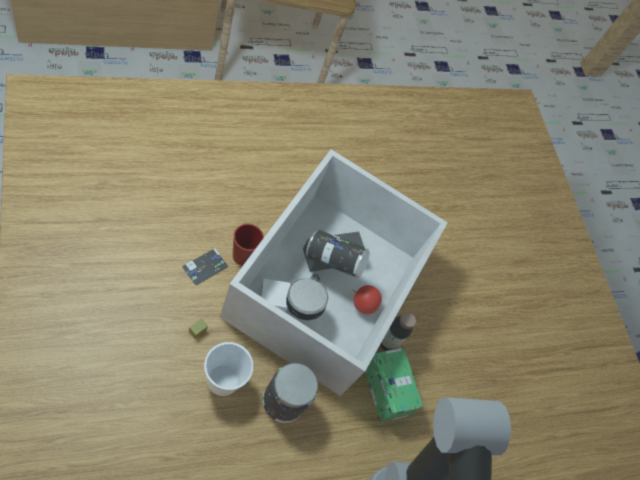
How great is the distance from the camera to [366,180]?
4.817 ft

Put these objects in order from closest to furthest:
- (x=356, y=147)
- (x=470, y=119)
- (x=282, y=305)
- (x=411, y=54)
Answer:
(x=282, y=305) < (x=356, y=147) < (x=470, y=119) < (x=411, y=54)

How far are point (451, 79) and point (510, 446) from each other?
5.992ft

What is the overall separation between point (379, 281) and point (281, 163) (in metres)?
0.374

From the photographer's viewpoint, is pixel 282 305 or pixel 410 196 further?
pixel 410 196

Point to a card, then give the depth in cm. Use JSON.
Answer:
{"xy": [205, 266], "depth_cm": 145.1}

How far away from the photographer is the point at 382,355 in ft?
4.500

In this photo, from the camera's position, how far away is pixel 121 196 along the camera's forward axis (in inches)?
58.34

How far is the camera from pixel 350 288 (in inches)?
59.46

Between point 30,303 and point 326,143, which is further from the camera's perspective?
point 326,143

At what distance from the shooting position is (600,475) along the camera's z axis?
1448 mm

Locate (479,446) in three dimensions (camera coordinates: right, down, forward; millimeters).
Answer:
(235, 304, 987)

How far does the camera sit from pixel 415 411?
54.00 inches

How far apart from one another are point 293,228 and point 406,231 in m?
0.259

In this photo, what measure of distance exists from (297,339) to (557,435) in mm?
635

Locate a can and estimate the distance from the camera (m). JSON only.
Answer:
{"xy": [337, 253], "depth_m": 1.391}

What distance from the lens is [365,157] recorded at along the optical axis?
1.702 m

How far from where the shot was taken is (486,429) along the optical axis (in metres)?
0.985

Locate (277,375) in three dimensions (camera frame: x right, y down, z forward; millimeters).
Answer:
(-79, 252, 1250)
